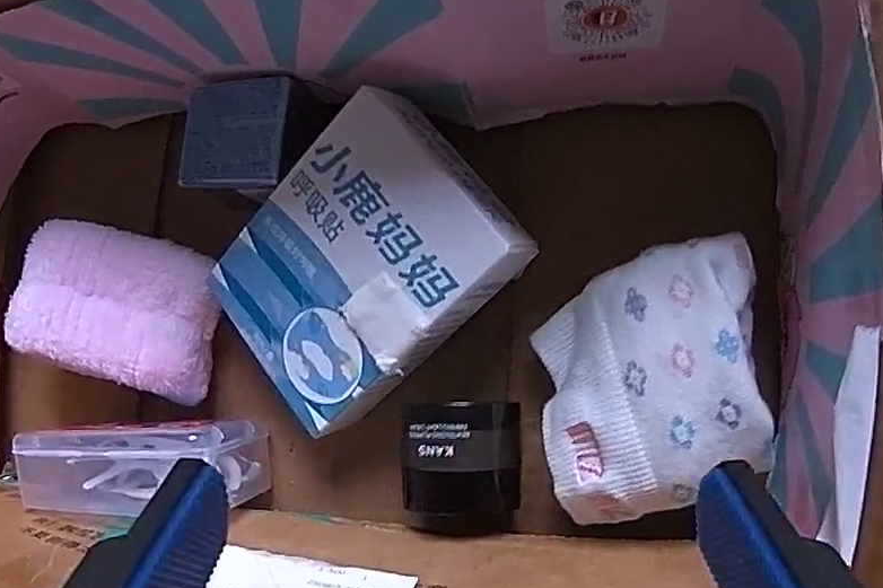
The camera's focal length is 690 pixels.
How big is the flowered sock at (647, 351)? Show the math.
Actual span ≈ 6.7 cm
Edge pixels: (635, 258), (668, 510)
Span in the image = √((668 − 635)² + (510 − 258)²) = 254 px
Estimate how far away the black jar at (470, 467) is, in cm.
19.0
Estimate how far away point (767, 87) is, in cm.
18.2
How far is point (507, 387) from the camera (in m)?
0.208
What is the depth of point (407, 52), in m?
0.180
